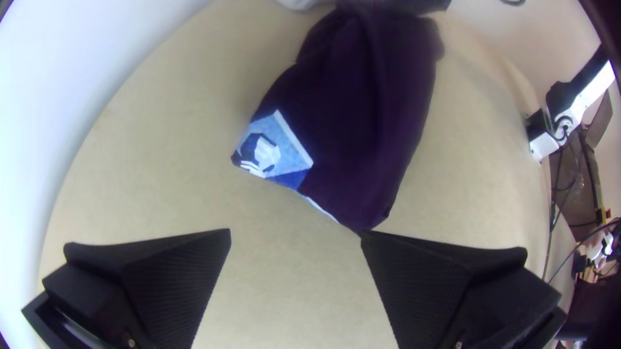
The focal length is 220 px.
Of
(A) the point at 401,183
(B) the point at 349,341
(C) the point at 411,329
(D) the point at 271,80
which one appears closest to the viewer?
(C) the point at 411,329

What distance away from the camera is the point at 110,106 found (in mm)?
233

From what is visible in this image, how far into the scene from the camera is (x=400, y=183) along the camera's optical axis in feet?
0.66

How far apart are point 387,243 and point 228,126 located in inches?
7.62

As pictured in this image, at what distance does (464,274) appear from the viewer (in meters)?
0.04

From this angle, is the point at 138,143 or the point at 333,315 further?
the point at 138,143

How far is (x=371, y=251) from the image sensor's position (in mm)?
98

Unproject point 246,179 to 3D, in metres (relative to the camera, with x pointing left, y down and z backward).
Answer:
(0.046, 0.000, -0.206)

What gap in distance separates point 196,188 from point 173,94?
5.23 inches

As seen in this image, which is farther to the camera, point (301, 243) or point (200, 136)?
point (200, 136)

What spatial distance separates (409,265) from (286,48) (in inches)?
11.18

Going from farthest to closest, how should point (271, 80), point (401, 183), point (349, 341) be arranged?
point (271, 80) → point (401, 183) → point (349, 341)

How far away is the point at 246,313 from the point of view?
0.17 m

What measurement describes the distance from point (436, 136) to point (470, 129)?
76 millimetres

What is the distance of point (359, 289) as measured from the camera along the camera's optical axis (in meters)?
0.18

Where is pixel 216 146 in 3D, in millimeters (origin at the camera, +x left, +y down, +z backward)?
(80, -33, -215)

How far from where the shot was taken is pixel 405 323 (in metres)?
0.07

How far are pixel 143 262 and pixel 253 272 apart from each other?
0.15m

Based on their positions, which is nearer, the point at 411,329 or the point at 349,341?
the point at 411,329

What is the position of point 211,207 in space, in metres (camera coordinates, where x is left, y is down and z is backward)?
(0.078, 0.026, -0.197)

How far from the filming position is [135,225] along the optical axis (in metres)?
0.19

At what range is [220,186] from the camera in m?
0.20

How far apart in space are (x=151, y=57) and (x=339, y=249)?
0.37 metres
